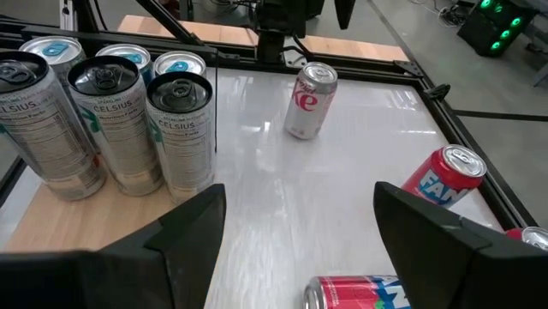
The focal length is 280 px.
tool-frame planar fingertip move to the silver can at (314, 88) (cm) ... right 5.2, up 0.1
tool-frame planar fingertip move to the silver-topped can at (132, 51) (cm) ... left 15.6, up 5.4
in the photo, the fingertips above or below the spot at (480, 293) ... above
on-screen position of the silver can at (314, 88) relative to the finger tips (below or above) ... above
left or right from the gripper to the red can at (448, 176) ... right
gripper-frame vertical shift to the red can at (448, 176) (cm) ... down 9.1
